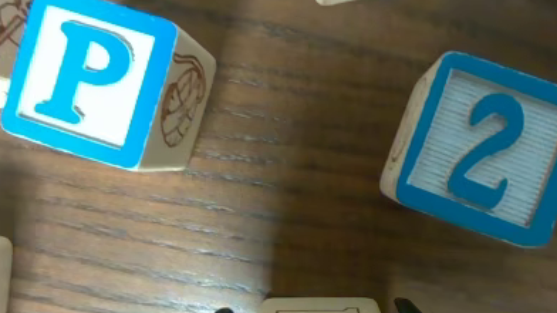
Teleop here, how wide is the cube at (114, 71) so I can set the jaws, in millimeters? 40 millimeters.
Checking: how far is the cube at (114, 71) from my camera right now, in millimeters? 88 millimeters.
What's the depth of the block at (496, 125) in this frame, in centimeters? 8 centimeters.
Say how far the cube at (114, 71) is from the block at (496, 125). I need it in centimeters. 7 centimeters.
